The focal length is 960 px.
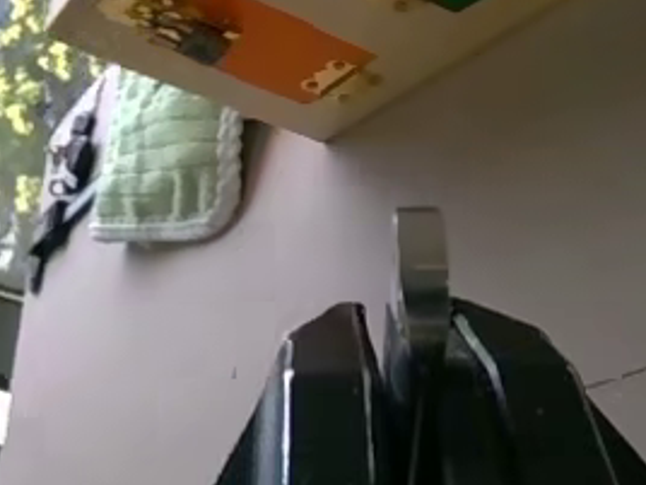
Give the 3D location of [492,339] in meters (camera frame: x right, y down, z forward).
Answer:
(0.014, 0.008, 0.082)

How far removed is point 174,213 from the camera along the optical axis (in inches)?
19.71

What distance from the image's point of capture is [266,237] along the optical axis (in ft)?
1.44

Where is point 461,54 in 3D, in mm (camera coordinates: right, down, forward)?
(47, -64, 331)

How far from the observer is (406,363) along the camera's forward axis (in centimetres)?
7.8

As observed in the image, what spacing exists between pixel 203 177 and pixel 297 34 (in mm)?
156

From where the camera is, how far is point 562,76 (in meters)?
0.29

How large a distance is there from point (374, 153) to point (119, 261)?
0.878 feet

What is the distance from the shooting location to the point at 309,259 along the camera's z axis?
396 millimetres

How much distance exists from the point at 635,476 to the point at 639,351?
185 millimetres

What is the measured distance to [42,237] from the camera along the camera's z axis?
0.73 metres

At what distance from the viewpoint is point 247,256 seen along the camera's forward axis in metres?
0.45

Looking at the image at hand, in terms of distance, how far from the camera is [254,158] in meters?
0.47

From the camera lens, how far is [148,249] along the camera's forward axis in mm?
558

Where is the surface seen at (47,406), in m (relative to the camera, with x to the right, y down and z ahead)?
(-0.188, 0.113, 0.649)

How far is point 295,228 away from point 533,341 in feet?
1.09
